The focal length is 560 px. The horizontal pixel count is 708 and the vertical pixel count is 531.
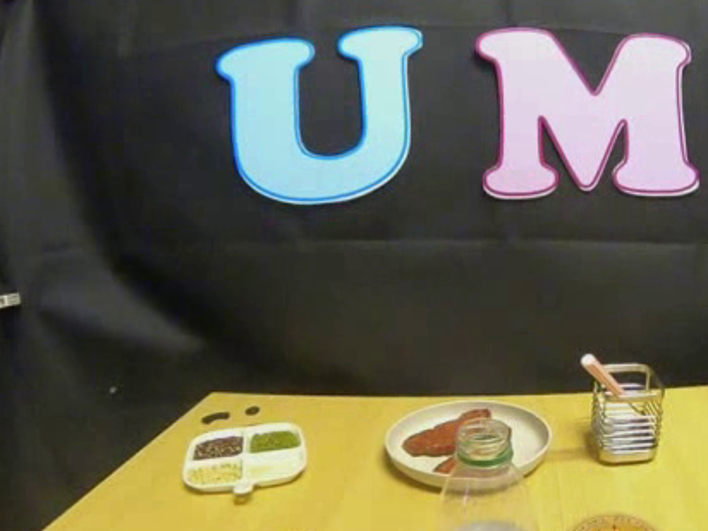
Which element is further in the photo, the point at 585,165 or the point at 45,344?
the point at 45,344

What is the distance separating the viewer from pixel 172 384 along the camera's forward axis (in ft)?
3.151

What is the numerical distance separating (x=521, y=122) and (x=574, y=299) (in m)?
0.326

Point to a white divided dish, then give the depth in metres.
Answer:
[244, 457], 0.652 metres

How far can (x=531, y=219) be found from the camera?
2.684 feet

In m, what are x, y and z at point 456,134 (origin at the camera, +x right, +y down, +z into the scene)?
(0.147, -0.228, 0.820)

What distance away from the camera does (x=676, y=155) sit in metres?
0.774

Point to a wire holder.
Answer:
(626,415)

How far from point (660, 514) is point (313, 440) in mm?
460

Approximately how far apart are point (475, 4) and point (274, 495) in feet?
2.792

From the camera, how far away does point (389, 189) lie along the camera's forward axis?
2.768ft

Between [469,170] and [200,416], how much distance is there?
59.8 cm

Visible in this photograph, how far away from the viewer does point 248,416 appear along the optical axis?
82.5cm

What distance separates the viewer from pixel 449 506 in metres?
0.278

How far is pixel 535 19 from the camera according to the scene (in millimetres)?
786

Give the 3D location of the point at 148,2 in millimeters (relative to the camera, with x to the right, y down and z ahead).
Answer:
(-395, -544, 867)

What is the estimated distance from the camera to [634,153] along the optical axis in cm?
78.3

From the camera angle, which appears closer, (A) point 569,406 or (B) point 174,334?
(A) point 569,406

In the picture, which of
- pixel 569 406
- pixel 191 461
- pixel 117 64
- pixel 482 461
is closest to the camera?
pixel 482 461

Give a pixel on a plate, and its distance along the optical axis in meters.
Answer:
(409, 452), 0.657 meters
